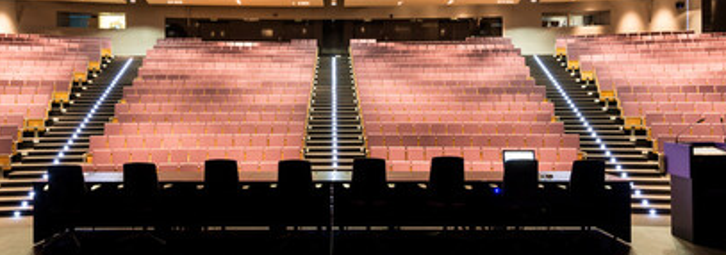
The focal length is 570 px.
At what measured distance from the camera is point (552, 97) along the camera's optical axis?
1071 centimetres

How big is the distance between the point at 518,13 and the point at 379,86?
28.3 ft

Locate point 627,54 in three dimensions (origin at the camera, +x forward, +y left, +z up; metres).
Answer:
(12.71, -5.71, 1.61)

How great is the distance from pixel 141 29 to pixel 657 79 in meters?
13.6

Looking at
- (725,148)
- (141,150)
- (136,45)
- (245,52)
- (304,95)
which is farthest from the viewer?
(136,45)

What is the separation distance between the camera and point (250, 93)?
383 inches

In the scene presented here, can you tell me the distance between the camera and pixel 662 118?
331 inches

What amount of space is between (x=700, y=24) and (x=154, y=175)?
16.4m

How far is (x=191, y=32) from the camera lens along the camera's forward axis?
17.4 metres

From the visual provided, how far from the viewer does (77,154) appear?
7646 millimetres

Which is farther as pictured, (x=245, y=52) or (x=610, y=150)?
(x=245, y=52)

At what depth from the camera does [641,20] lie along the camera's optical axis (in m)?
16.8

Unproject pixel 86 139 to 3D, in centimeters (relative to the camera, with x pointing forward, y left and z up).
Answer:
(821, 406, -18)

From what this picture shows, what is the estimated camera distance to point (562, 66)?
13.3 metres

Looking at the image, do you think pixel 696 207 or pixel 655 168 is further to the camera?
pixel 655 168

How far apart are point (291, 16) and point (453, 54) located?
6269mm

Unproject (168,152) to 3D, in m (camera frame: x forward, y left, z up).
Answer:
(7.02, 2.42, -0.30)

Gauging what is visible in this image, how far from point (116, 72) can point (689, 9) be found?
15129mm

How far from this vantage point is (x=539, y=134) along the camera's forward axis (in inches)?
310

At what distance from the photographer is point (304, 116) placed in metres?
8.65

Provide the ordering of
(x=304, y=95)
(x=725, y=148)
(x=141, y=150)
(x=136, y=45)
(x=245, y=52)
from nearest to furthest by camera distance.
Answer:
(x=725, y=148)
(x=141, y=150)
(x=304, y=95)
(x=245, y=52)
(x=136, y=45)

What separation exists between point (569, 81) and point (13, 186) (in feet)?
32.6

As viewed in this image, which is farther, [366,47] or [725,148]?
[366,47]
